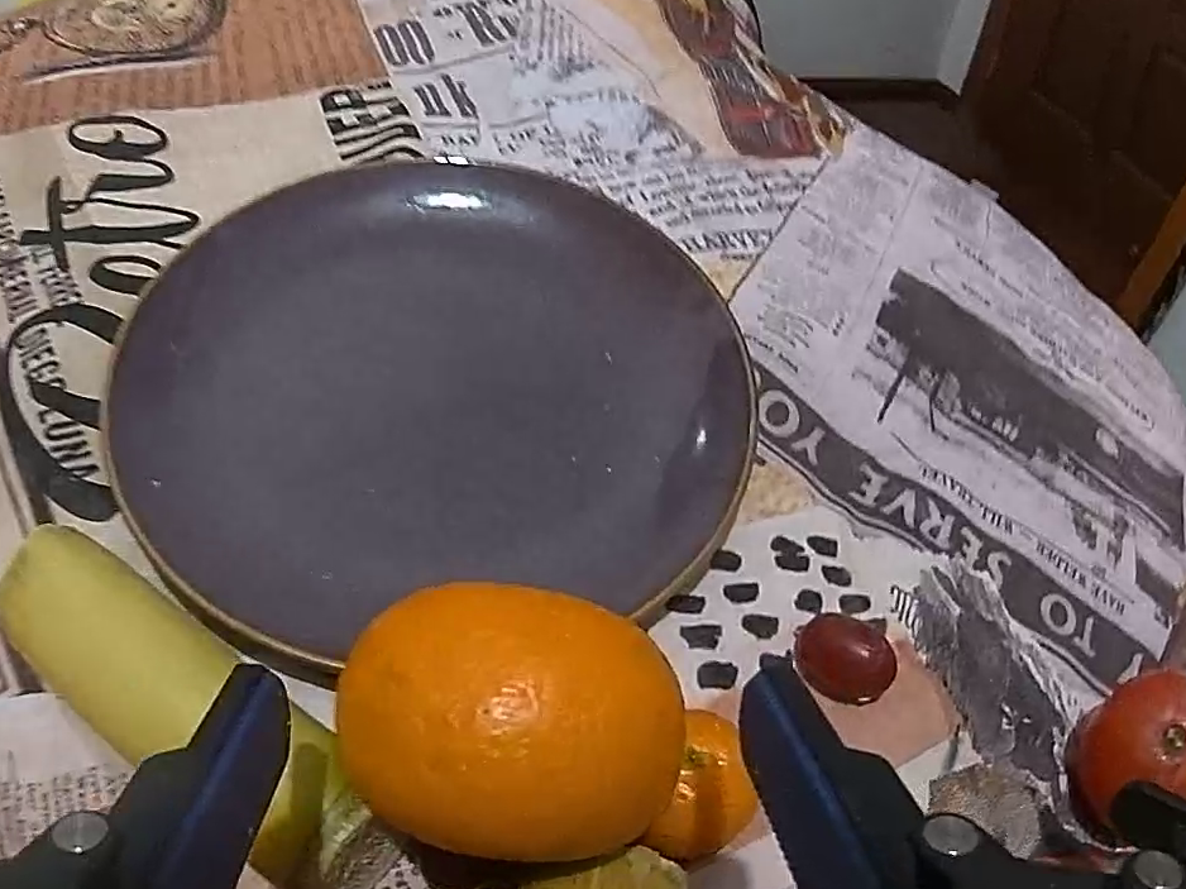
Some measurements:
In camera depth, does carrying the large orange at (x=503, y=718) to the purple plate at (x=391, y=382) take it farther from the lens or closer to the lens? farther
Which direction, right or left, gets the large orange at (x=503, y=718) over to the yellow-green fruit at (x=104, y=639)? left
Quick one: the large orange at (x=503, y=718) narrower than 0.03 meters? no
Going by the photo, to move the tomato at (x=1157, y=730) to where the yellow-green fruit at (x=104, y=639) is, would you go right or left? left
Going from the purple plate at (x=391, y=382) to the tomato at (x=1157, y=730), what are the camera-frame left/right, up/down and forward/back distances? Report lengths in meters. right: 0.216 meters, down: 0.099 meters, back: 0.080 meters
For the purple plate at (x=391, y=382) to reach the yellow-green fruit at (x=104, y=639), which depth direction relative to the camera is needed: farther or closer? closer
